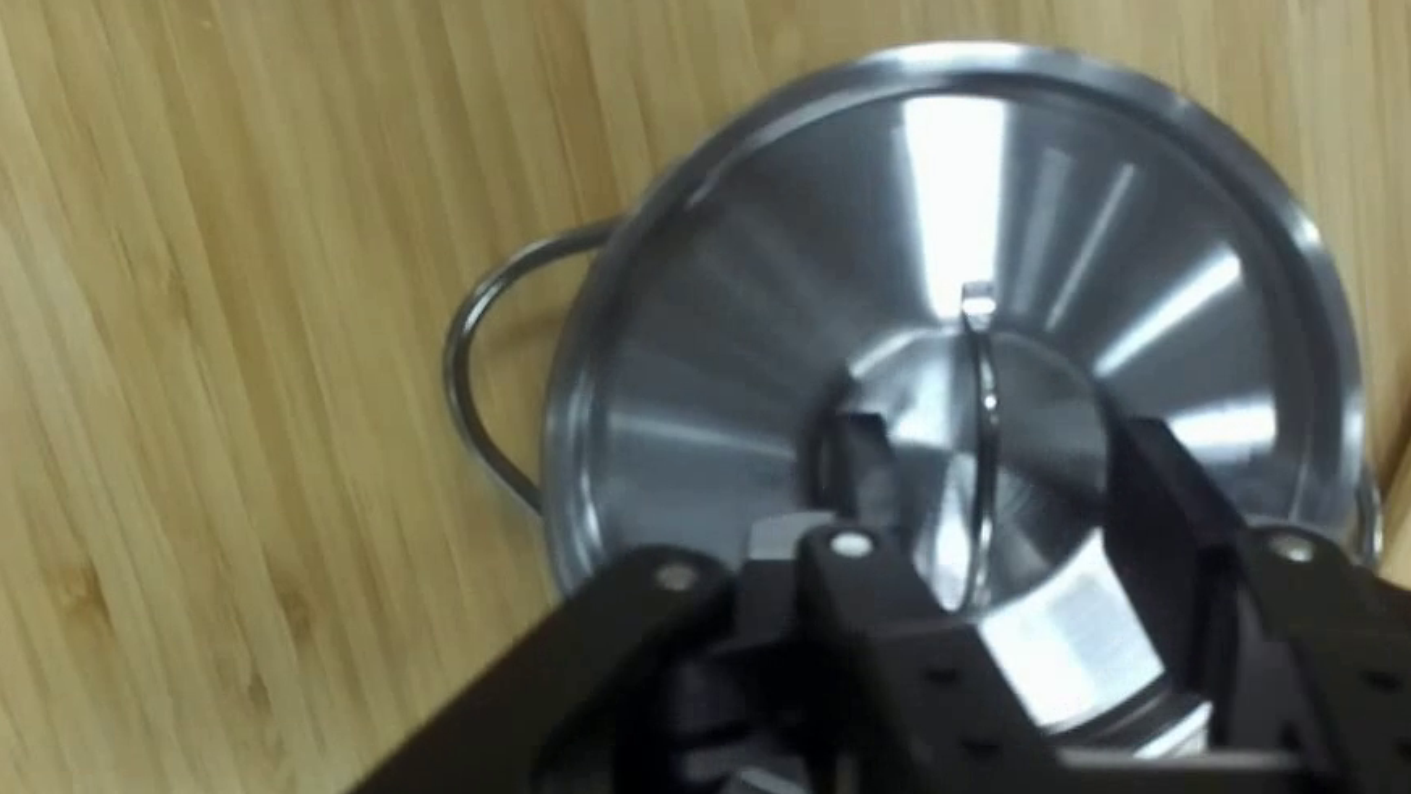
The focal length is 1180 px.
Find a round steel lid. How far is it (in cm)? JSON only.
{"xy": [972, 204], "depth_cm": 17.5}
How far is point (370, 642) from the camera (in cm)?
23.8
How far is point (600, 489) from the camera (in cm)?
17.8
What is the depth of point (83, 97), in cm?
21.3
